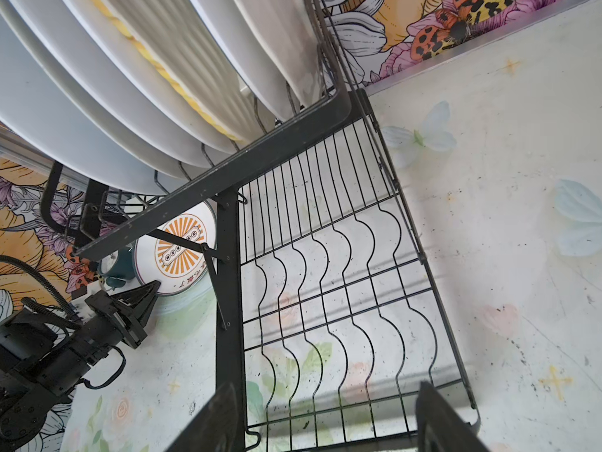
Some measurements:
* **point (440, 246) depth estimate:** 0.329 m
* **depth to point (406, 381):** 0.295 m
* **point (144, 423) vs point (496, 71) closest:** point (496, 71)
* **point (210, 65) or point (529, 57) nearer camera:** point (210, 65)
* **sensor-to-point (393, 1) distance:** 0.398 m
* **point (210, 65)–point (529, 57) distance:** 0.416 m
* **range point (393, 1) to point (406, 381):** 0.473 m
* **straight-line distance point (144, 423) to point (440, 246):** 0.555 m
